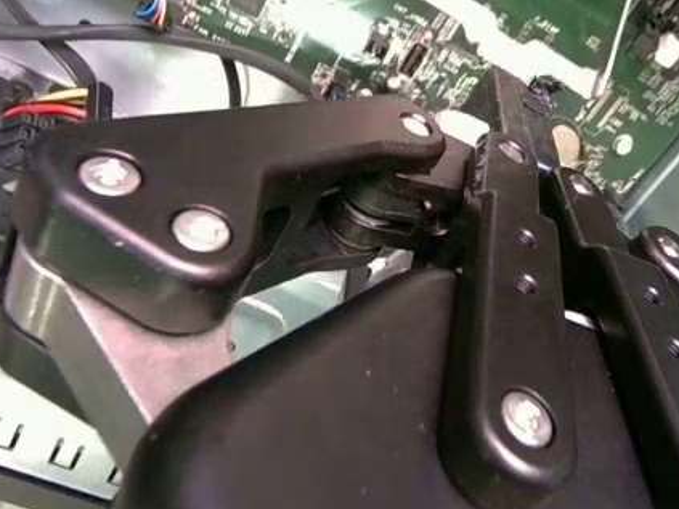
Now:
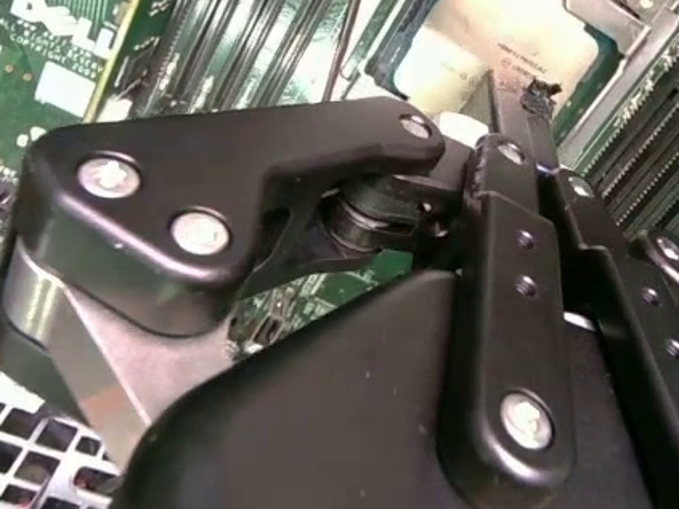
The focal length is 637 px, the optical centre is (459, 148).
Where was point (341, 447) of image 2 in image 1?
on the gripper
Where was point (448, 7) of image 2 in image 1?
out of view
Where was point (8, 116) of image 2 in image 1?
out of view
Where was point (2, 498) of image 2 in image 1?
hidden
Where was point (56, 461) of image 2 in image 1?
hidden
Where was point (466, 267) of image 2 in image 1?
on the gripper
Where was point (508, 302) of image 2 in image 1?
on the gripper
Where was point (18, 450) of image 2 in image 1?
hidden
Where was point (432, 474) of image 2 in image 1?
on the gripper
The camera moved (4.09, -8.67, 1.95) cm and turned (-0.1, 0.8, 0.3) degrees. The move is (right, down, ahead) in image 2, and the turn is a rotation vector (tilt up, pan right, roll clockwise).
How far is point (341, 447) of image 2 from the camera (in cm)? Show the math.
Same point in image 1: it moves with the camera, so can't triangulate
Depth ~ 5.8 cm
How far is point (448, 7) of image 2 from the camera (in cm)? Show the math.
Same point in image 1: out of view, so can't triangulate
Depth ~ 15.8 cm
